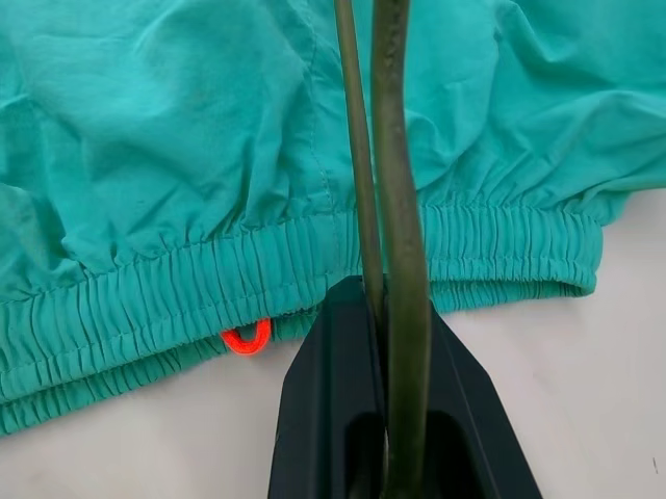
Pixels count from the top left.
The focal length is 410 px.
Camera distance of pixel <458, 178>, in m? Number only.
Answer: 0.122
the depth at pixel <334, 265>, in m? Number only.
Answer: 0.113
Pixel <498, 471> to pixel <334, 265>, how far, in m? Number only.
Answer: 0.068
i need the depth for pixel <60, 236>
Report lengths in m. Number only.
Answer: 0.102
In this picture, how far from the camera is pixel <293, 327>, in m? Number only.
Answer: 0.106
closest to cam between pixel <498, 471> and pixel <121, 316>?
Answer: pixel <498, 471>
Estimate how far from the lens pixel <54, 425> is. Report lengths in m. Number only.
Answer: 0.104
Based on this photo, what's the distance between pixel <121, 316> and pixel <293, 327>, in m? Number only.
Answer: 0.042
